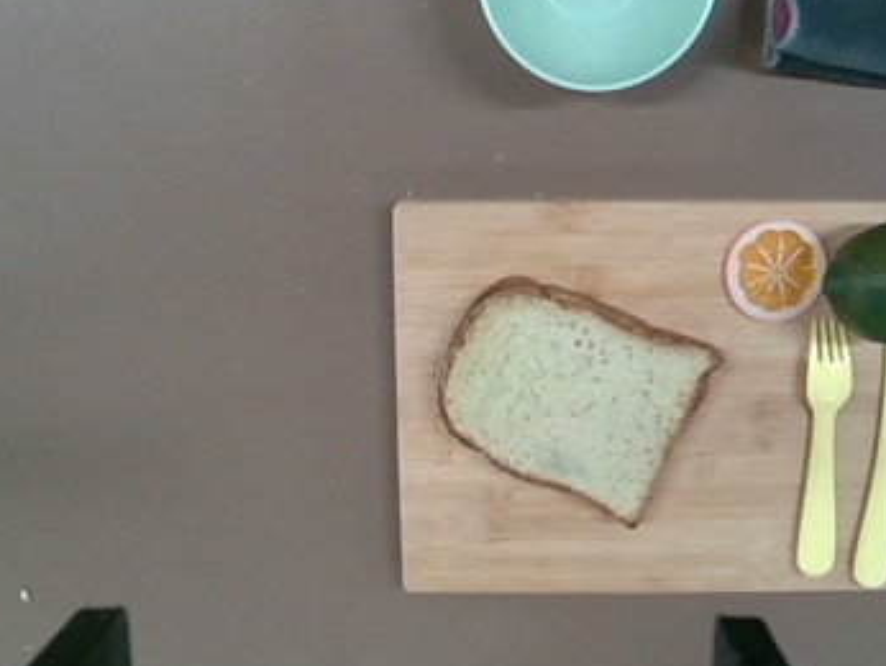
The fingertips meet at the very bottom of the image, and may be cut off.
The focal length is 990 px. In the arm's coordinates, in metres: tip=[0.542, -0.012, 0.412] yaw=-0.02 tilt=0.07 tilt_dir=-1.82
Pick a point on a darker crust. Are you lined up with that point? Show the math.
Darker crust: pixel (515, 285)
Where the gripper would land: (479, 254)
Offset right in the picture ≈ 0.019 m
Offset up in the picture ≈ -0.016 m
Picture right, in the arm's axes = (cos(yaw), sin(yaw)) = (cos(-0.02), sin(-0.02)) = (1.000, -0.020)
Picture up, in the arm's axes = (-sin(yaw), cos(yaw)) = (0.020, 1.000)
Move = offset right × picture right + offset up × picture up = 0.019 × (1.000, -0.020) + (-0.016) × (0.020, 1.000) = (0.019, -0.016) m
Target = tip + move = (0.542, -0.012) + (0.019, -0.016) = (0.561, -0.028) m
Distance to move = √(0.019² + (-0.016)²) = 0.025 m
Lined up (within 0.02 m)? 0.025 ≥ 0.02, so no
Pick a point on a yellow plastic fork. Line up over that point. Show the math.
Yellow plastic fork: pixel (828, 352)
Where the gripper would land: (479, 254)
Offset right in the picture ≈ 0.196 m
Offset up in the picture ≈ -0.057 m
Picture right, in the arm's axes = (cos(yaw), sin(yaw)) = (cos(-0.02), sin(-0.02)) = (1.000, -0.020)
Picture up, in the arm's axes = (-sin(yaw), cos(yaw)) = (0.020, 1.000)
Move = offset right × picture right + offset up × picture up = 0.196 × (1.000, -0.020) + (-0.057) × (0.020, 1.000) = (0.195, -0.061) m
Target = tip + move = (0.542, -0.012) + (0.195, -0.061) = (0.737, -0.073) m
Distance to move = √(0.195² + (-0.061)²) = 0.204 m
Lined up before moving (within 0.02 m)? 0.204 ≥ 0.02, so no
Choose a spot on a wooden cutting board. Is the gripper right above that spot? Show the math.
Wooden cutting board: pixel (485, 528)
Where the gripper would land: (479, 254)
Offset right in the picture ≈ 0.000 m
Offset up in the picture ≈ -0.167 m
Picture right, in the arm's axes = (cos(yaw), sin(yaw)) = (cos(-0.02), sin(-0.02)) = (1.000, -0.020)
Picture up, in the arm's axes = (-sin(yaw), cos(yaw)) = (0.020, 1.000)
Move = offset right × picture right + offset up × picture up = 0.000 × (1.000, -0.020) + (-0.167) × (0.020, 1.000) = (-0.003, -0.167) m
Target = tip + move = (0.542, -0.012) + (-0.003, -0.167) = (0.539, -0.179) m
Distance to move = √((-0.003)² + (-0.167)²) = 0.167 m
Lined up (within 0.02 m)? 0.167 ≥ 0.02, so no
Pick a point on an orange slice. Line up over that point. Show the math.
Orange slice: pixel (777, 259)
Where the gripper would land: (479, 254)
Offset right in the picture ≈ 0.165 m
Offset up in the picture ≈ -0.004 m
Picture right, in the arm's axes = (cos(yaw), sin(yaw)) = (cos(-0.02), sin(-0.02)) = (1.000, -0.020)
Picture up, in the arm's axes = (-sin(yaw), cos(yaw)) = (0.020, 1.000)
Move = offset right × picture right + offset up × picture up = 0.165 × (1.000, -0.020) + (-0.004) × (0.020, 1.000) = (0.165, -0.007) m
Target = tip + move = (0.542, -0.012) + (0.165, -0.007) = (0.707, -0.019) m
Distance to move = √(0.165² + (-0.007)²) = 0.165 m
Lined up before moving (within 0.02 m)? 0.165 ≥ 0.02, so no
